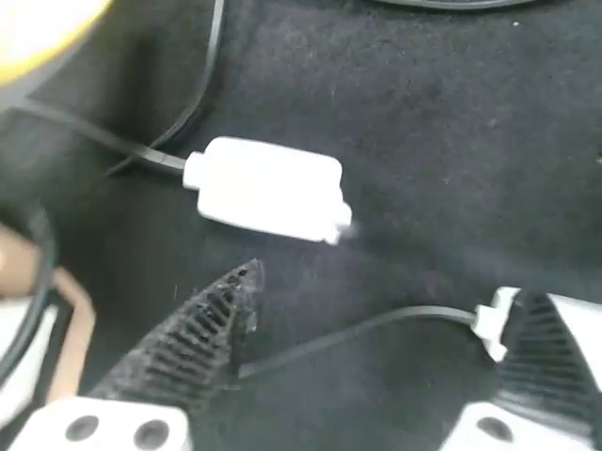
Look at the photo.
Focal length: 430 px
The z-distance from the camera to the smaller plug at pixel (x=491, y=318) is 168 mm.
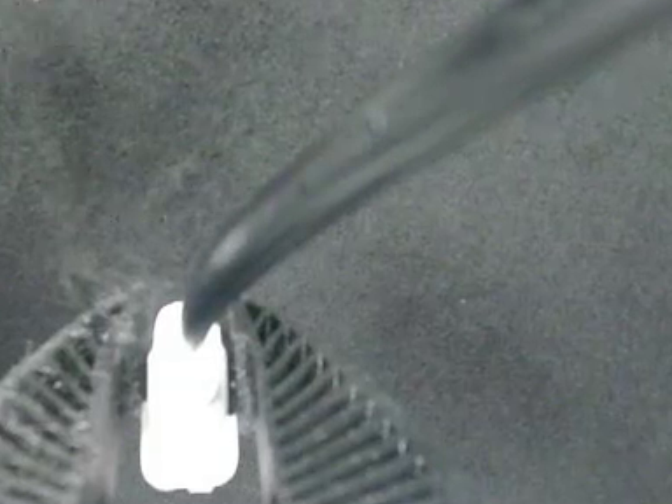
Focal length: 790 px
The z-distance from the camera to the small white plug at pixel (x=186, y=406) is 116 mm.
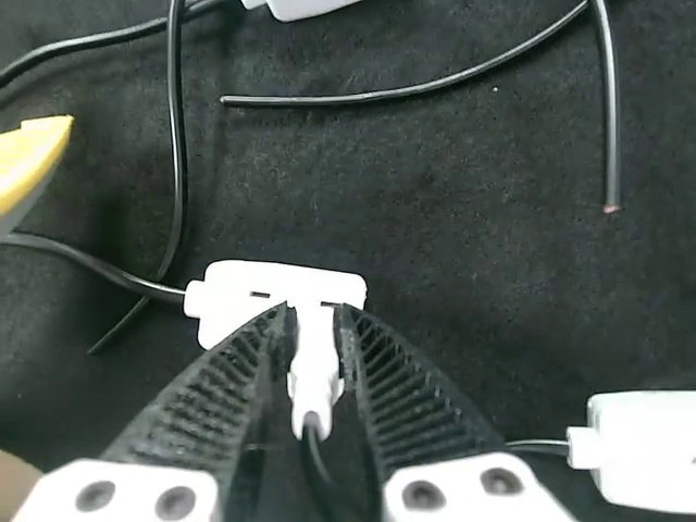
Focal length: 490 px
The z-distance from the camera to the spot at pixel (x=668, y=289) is 151 mm.
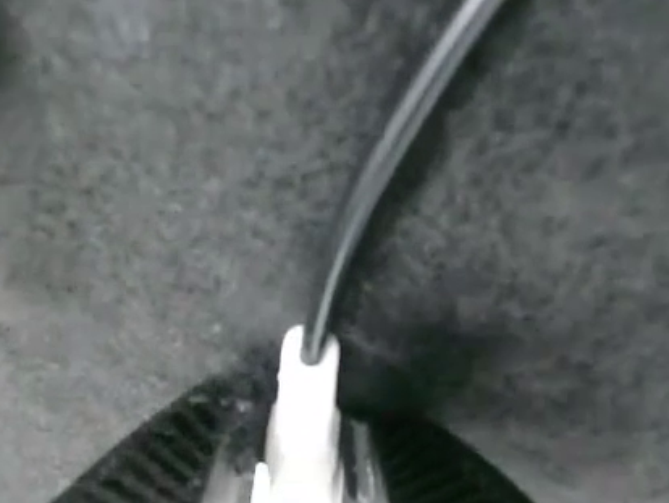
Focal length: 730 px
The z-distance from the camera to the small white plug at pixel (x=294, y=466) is 115 mm.
